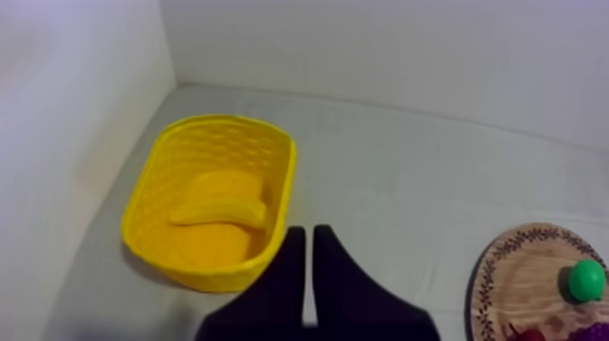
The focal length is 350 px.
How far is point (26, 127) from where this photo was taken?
34.5 cm

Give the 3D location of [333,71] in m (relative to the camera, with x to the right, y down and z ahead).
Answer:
(0.056, -0.192, 0.640)

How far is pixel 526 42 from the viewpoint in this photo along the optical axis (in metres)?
0.505

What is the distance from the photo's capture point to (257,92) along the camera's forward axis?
2.273ft

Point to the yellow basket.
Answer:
(201, 268)

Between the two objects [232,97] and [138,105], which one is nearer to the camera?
[138,105]

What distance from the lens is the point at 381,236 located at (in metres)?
0.501

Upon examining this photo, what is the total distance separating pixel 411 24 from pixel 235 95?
36.8 centimetres

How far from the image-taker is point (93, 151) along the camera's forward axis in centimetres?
49.3

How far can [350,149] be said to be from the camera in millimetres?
599

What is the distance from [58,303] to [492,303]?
643 mm

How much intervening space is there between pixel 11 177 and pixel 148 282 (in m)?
0.242

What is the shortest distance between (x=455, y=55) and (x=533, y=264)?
1.260 ft

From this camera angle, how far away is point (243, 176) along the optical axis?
0.545m

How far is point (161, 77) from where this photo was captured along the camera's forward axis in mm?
662

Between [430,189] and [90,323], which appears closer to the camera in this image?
[90,323]

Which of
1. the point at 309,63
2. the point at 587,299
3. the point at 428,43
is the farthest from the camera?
the point at 309,63

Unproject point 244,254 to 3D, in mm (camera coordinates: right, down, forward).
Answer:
(-82, 111, 469)
